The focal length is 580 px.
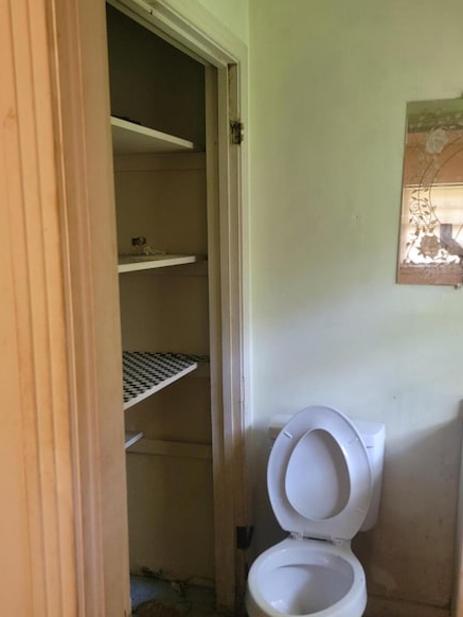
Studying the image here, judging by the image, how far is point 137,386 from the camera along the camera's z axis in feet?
6.12

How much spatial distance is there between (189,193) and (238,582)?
4.94 ft

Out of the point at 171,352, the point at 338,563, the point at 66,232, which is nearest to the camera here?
the point at 66,232

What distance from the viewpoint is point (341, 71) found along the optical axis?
6.53 feet

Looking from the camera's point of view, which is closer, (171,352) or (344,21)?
(344,21)

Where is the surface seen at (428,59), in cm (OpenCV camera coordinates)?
(64, -81, 190)

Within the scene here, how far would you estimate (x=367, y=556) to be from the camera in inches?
84.4

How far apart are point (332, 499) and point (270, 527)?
448 millimetres

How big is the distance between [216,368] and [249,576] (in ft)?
2.39

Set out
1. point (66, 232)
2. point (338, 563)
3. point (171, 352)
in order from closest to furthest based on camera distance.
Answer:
point (66, 232) < point (338, 563) < point (171, 352)

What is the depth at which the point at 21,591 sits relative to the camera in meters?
0.84

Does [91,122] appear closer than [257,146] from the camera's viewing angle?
Yes

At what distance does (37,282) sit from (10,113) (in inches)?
8.4

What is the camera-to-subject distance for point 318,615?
157 centimetres

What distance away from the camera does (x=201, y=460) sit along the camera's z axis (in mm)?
2354

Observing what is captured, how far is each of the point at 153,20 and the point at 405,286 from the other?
1.14 meters

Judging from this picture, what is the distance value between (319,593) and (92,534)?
1310 mm

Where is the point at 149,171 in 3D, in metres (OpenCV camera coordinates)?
(-0.31, -0.52, 2.25)

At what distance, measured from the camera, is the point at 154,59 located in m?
2.21

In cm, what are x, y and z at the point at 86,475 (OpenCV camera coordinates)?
(-20, 23, 81)

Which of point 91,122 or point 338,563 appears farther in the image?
point 338,563

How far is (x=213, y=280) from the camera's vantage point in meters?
2.15

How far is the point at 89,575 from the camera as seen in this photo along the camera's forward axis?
82 centimetres
